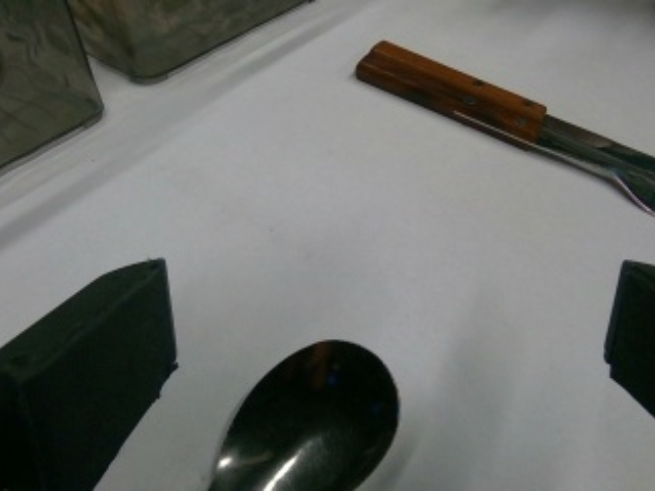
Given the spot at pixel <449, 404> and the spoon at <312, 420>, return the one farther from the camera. the spot at pixel <449, 404>
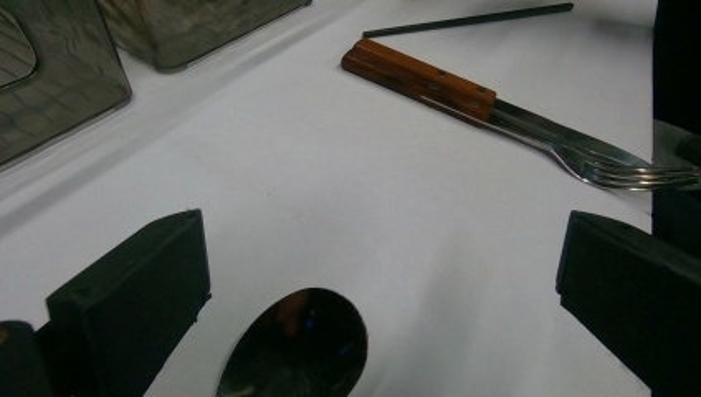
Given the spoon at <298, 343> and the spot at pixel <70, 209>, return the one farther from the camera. the spot at pixel <70, 209>
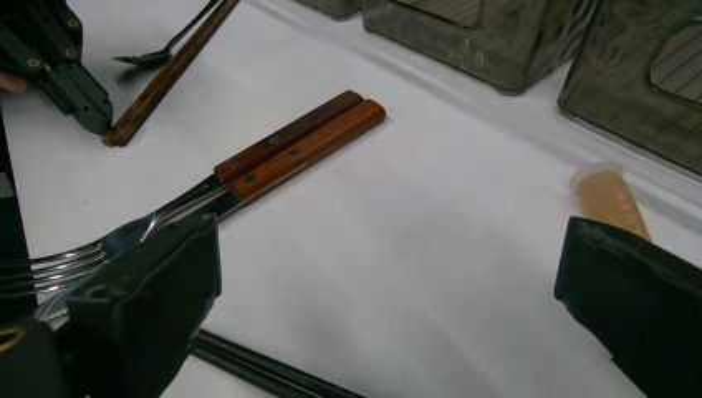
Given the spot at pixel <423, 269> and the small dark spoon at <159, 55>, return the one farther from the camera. the small dark spoon at <159, 55>
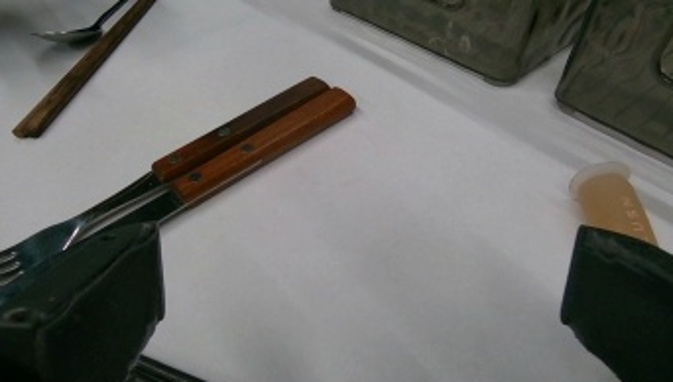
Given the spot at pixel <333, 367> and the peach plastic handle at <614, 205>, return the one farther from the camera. the peach plastic handle at <614, 205>
